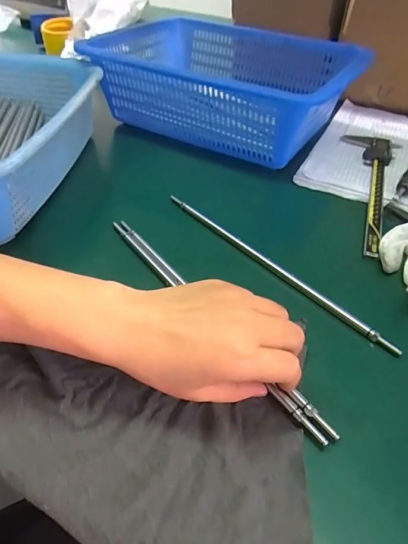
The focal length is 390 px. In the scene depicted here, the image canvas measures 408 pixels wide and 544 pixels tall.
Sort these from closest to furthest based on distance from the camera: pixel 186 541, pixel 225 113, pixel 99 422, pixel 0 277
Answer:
1. pixel 186 541
2. pixel 0 277
3. pixel 99 422
4. pixel 225 113

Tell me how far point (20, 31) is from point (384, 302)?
39.54 inches

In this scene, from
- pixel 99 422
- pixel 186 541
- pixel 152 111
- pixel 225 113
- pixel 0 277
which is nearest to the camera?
pixel 186 541

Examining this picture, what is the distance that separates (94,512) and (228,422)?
9.3 centimetres

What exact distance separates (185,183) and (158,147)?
2.55 inches

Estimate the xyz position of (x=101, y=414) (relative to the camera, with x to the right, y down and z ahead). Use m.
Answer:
(-0.068, 0.094, 0.257)

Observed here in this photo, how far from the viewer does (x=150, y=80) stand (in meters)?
0.500

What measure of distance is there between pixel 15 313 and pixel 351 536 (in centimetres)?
22.4

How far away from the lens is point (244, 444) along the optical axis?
0.247m

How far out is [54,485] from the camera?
0.736 feet

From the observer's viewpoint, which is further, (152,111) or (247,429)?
(152,111)

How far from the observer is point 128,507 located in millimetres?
216

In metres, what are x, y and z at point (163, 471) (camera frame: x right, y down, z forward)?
(-0.024, 0.118, 0.232)

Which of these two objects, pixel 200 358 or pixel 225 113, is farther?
pixel 225 113

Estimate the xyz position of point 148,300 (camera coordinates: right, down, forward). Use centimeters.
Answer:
(-3.4, 1.8, 24.1)

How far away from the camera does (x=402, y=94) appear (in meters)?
0.656

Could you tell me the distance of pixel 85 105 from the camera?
52.8cm

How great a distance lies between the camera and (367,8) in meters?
0.592

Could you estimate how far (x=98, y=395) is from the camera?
0.880ft

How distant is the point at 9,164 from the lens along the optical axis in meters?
0.321

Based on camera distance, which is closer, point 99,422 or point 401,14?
point 99,422

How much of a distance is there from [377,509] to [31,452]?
0.209 meters

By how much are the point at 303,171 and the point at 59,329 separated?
0.389 m
